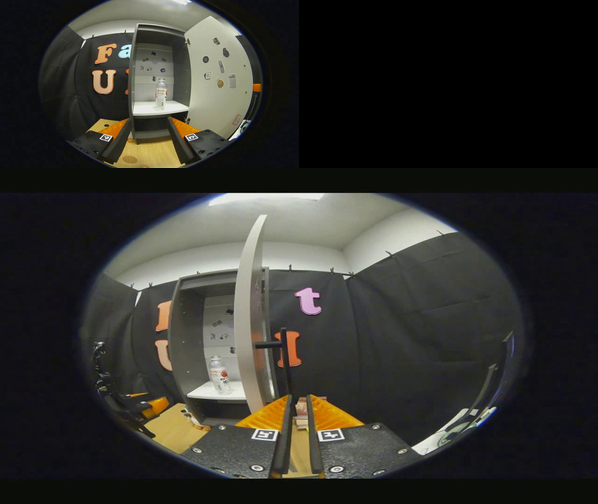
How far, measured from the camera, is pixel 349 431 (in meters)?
0.06

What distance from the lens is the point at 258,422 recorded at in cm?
8.1

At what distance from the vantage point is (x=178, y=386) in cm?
33.1

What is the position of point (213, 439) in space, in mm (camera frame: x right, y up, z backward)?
(-46, -60, -51)

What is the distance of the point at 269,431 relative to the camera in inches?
2.58

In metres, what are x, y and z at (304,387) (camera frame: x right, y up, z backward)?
(0.027, -0.344, -0.899)

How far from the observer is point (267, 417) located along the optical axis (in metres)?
0.09

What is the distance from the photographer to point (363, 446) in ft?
0.16

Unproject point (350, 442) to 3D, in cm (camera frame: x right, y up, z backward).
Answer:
(2.4, -5.6, -5.2)

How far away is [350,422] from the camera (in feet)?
0.26

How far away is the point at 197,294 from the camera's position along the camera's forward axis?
1.737ft

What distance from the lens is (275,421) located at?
88mm
